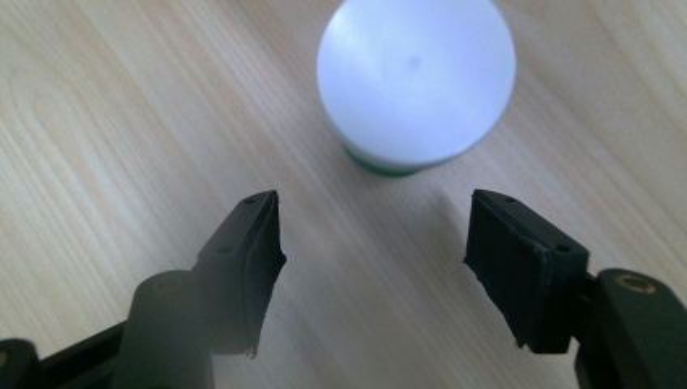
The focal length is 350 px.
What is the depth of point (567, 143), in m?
0.123
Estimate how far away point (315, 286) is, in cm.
12.8
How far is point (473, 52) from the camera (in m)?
0.070
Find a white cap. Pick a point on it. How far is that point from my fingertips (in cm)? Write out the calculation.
Where the fingertips would meet: pixel (370, 214), depth ≈ 11.2 cm
White cap: pixel (415, 59), depth ≈ 7.1 cm
Forward = object depth - fingertip depth = 7.1 - 11.2 = -4.1 cm
Right of the fingertips ≈ 0.6 cm
Down from the fingertips ≈ -3.4 cm
Distance = √(forward² + right² + down²) = √((-4.1)² + 0.6² + (-3.4)²) = 5.4 cm
